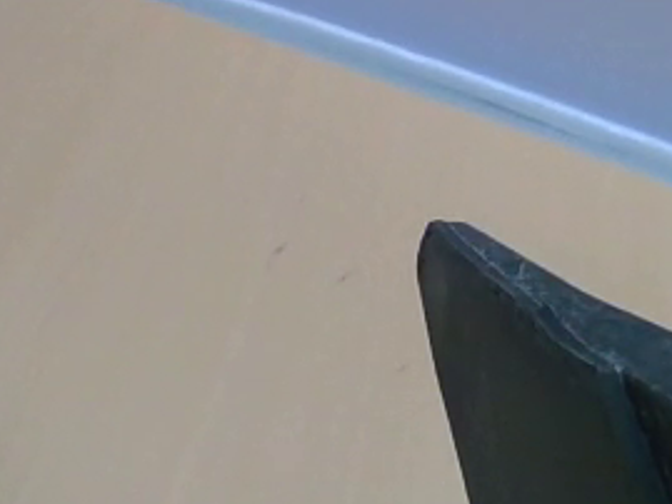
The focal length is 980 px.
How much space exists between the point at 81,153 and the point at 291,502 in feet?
0.660

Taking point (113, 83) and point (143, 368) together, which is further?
point (113, 83)

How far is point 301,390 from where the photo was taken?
42.9cm

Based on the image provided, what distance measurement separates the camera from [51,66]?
1.686 ft

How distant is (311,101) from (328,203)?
0.263ft

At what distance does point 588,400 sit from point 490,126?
0.508 m

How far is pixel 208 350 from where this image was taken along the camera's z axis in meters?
0.427

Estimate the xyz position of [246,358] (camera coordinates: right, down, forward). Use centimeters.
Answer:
(-4.0, 4.5, 43.0)

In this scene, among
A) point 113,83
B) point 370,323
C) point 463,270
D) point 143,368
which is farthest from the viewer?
point 113,83

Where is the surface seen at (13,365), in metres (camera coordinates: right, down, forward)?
(-0.131, 0.047, 0.392)

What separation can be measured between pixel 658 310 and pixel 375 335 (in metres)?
0.161

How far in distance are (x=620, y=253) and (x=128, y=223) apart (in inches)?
10.46

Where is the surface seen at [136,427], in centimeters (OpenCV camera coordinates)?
(-8.0, 7.0, 39.2)

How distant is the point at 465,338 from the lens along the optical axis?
135mm

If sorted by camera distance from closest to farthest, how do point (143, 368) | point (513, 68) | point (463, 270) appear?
point (463, 270), point (143, 368), point (513, 68)

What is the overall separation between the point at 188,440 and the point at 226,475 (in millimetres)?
20

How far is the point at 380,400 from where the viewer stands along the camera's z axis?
0.439 m

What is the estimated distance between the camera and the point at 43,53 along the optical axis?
518 millimetres

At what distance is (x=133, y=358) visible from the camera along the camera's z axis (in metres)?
0.412

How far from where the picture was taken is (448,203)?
536mm

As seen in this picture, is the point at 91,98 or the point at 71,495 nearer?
the point at 71,495

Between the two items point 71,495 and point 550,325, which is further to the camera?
point 71,495

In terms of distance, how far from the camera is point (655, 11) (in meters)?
0.570
